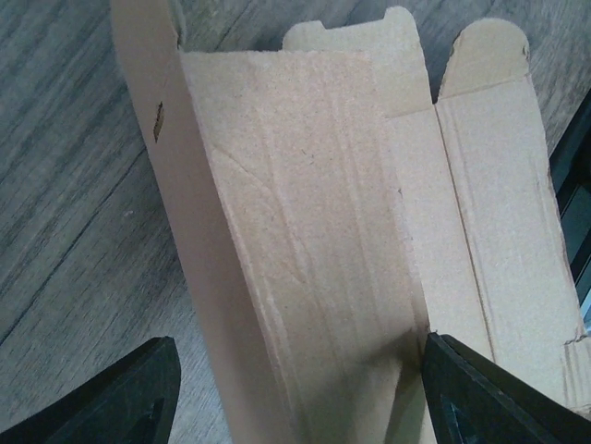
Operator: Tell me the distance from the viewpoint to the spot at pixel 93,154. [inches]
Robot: 6.1 inches
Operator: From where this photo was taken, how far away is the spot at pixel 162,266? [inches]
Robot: 6.4 inches
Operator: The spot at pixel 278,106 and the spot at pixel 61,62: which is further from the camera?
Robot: the spot at pixel 61,62
